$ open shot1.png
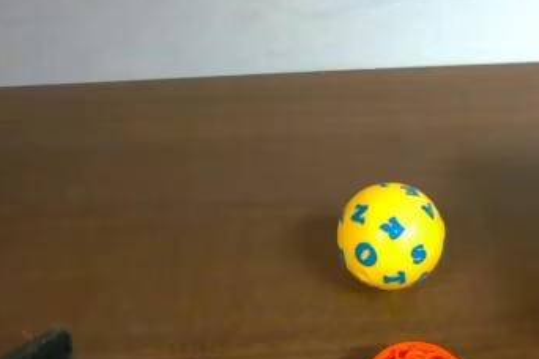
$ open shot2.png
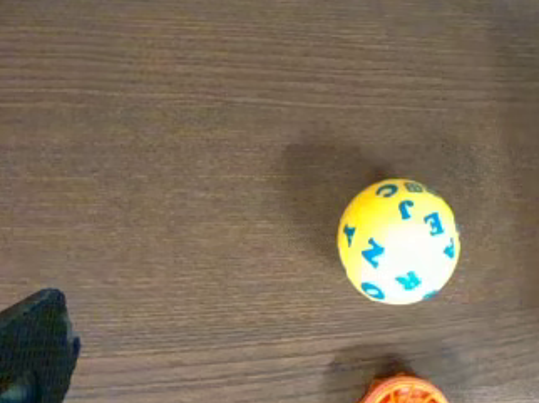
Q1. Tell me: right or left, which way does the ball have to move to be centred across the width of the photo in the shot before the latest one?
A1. left

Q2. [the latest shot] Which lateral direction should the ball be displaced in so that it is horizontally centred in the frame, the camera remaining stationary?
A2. left

